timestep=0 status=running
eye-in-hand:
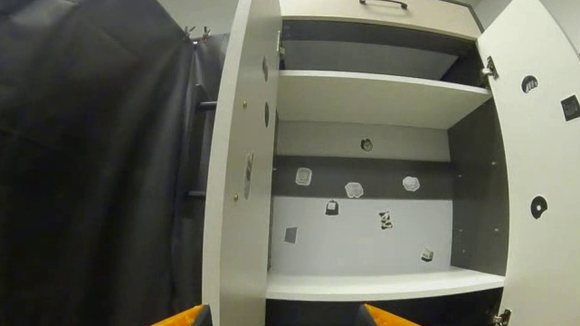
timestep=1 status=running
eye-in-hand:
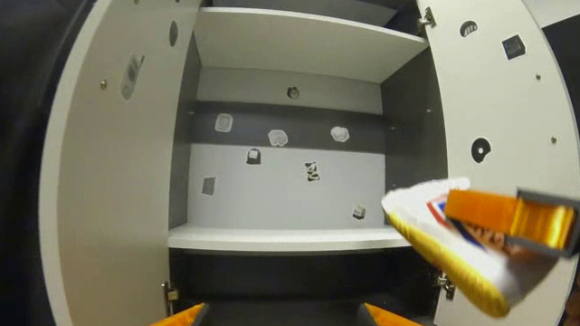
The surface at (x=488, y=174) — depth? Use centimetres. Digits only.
35.1
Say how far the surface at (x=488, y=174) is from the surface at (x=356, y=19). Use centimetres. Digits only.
58.2
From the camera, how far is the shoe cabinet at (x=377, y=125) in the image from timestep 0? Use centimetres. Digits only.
74.8
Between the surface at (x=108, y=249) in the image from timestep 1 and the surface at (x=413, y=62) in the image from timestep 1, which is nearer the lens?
surface at (x=108, y=249) in the image from timestep 1
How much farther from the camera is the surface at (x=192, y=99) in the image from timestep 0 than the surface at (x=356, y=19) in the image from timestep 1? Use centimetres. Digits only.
33.3
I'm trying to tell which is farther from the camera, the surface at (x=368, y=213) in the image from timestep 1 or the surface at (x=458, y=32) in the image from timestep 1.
surface at (x=368, y=213) in the image from timestep 1
